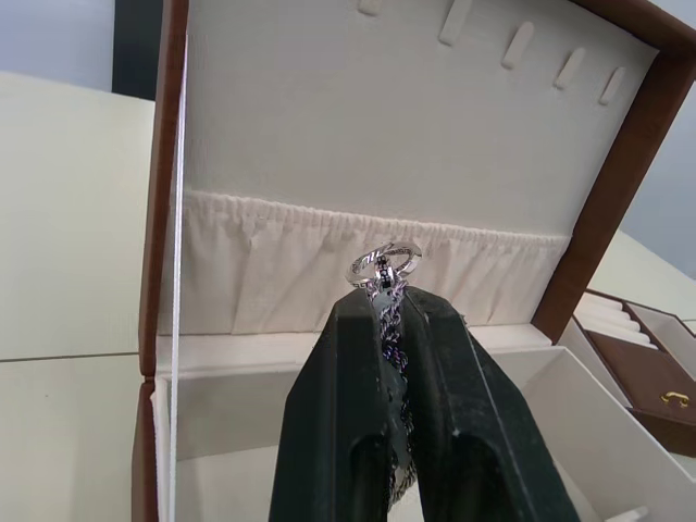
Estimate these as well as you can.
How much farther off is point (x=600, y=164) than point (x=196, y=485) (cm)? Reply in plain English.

5.0 centimetres farther.

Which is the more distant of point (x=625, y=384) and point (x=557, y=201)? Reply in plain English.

That would be point (x=625, y=384).

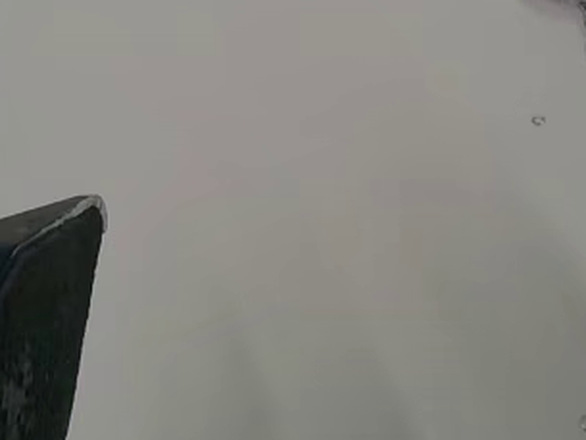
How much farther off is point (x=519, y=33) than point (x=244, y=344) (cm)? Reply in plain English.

4.3 centimetres farther.

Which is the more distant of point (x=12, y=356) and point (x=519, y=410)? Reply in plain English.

That would be point (x=519, y=410).

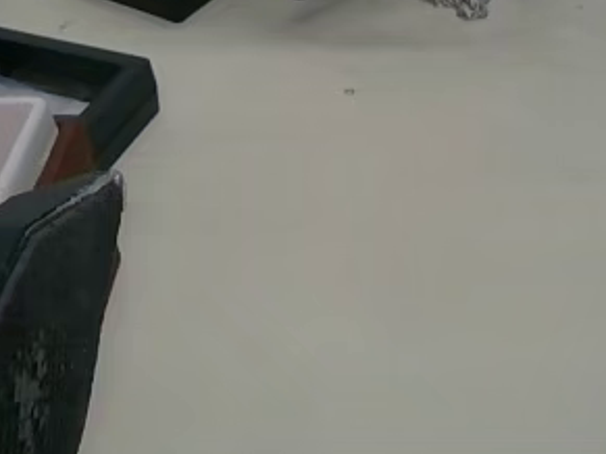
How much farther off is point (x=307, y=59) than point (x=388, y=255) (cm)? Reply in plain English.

6.6 centimetres farther.

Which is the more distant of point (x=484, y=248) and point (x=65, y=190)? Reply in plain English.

That would be point (x=484, y=248).

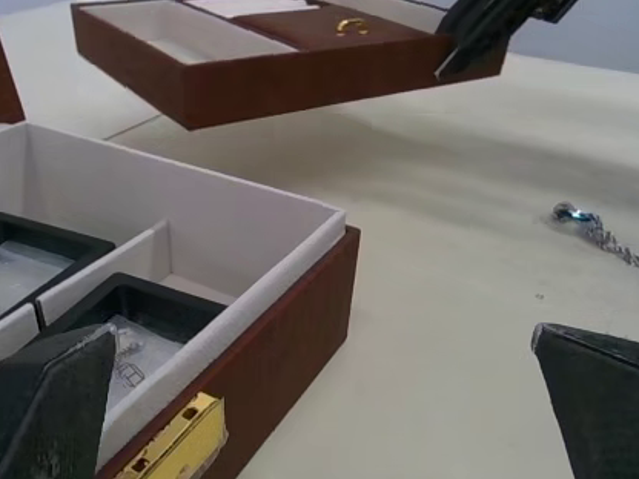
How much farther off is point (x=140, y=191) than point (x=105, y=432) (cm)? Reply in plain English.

12.9 centimetres farther.

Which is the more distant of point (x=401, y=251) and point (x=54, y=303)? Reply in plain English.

That would be point (x=401, y=251).

